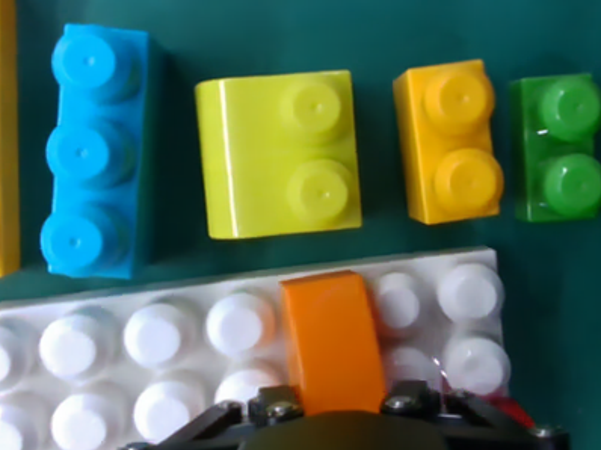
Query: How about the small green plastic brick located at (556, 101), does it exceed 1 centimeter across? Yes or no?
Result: yes
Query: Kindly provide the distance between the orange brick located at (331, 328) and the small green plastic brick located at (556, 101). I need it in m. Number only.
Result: 0.137
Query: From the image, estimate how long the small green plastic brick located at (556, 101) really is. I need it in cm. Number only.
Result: 5.9
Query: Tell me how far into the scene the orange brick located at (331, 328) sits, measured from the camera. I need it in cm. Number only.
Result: 22.2
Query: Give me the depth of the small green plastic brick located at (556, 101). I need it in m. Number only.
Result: 0.281
